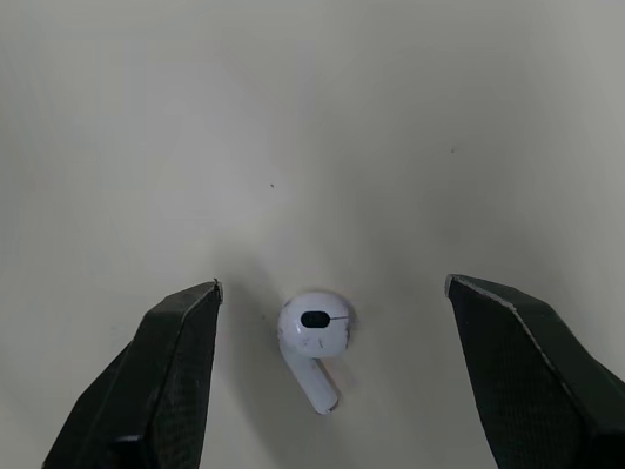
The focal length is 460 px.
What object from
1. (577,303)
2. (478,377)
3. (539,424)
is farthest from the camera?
(577,303)

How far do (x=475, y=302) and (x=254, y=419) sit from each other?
2.46 inches

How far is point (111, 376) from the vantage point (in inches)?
2.54

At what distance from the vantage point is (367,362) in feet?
0.371

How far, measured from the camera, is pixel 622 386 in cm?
6.3

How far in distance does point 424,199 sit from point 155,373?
0.072 metres

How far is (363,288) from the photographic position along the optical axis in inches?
4.39

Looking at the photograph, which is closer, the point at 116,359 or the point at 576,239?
the point at 116,359

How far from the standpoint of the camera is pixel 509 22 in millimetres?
103

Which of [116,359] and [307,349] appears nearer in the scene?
[116,359]

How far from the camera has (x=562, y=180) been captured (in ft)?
0.356

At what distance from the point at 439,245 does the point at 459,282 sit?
0.50 inches

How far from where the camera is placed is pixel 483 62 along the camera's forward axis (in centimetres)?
10.5

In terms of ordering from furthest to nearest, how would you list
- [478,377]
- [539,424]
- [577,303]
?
1. [577,303]
2. [478,377]
3. [539,424]

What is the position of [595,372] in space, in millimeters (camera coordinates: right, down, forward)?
(39, 19, 64)

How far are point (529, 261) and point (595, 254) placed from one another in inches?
0.61

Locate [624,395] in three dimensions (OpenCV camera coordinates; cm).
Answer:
(4.1, 2.1, 6.1)

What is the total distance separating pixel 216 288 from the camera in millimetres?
107

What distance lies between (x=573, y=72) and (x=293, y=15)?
6.4 centimetres

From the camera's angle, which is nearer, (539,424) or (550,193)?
(539,424)

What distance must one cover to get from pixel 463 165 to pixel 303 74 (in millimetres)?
42

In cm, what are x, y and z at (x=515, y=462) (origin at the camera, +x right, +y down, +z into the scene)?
(3.2, 3.7, 7.3)

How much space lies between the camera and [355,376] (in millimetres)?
114
